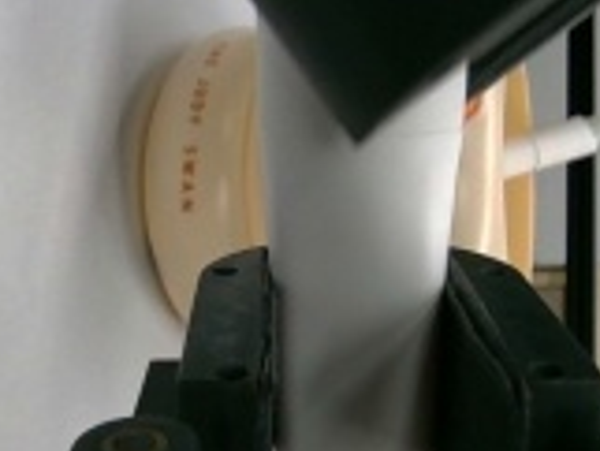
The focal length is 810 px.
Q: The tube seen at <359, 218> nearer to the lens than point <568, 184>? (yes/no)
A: yes
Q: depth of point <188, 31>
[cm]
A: 25.7
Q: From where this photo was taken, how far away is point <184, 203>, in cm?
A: 21.3
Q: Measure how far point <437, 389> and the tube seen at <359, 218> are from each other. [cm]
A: 2.4
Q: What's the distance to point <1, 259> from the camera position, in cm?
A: 17.5
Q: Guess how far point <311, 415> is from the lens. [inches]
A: 3.6
